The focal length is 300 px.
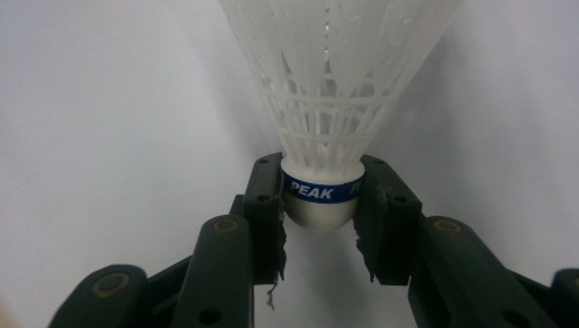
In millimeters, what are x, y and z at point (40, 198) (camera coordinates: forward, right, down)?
(117, -99, 14)

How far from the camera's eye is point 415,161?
0.374ft

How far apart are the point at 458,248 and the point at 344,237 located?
0.210 feet

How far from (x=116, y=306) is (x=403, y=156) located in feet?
0.331

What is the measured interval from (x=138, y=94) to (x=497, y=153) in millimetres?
138

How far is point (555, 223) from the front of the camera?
0.388 feet

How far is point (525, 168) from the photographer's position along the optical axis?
0.114 metres

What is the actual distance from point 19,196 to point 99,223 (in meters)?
0.032

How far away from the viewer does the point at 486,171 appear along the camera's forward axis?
11.5 centimetres

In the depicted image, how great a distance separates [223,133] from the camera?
0.112m

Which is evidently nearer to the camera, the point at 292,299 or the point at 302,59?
the point at 302,59

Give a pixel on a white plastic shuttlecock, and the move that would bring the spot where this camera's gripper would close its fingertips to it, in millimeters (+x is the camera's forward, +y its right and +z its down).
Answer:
(328, 88), offset (-54, -1, -22)

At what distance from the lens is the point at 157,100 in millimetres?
110

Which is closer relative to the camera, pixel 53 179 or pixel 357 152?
pixel 357 152

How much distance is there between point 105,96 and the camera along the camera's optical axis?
0.360ft

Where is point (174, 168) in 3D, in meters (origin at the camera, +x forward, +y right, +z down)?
(0.114, -0.044, 0.002)

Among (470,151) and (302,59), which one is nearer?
(302,59)

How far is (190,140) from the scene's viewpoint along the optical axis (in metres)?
0.113
